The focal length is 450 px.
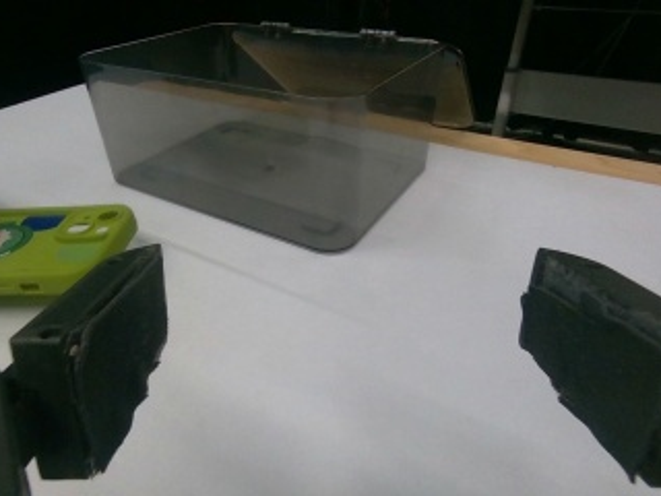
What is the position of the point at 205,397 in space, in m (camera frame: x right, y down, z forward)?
(-0.056, 0.067, 0.196)

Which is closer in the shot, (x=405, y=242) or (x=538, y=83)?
(x=405, y=242)

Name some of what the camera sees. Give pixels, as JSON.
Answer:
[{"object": "clear box", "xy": [275, 145]}]

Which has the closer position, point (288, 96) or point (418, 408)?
point (418, 408)

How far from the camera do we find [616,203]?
340mm

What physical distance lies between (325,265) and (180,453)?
136 millimetres

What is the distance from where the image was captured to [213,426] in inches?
7.26

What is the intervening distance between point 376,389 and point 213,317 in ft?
0.307

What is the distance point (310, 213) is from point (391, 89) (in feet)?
0.280

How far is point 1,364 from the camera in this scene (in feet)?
0.673

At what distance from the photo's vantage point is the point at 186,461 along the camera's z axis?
17.1 centimetres

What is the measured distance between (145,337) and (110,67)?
0.912 ft

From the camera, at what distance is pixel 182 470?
169 millimetres

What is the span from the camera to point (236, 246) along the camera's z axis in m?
0.290

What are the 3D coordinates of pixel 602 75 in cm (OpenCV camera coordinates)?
(89.6, -57.2, 154.5)

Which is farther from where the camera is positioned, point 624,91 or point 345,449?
point 624,91

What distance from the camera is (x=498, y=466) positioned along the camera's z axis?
0.575 feet

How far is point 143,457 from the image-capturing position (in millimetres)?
172
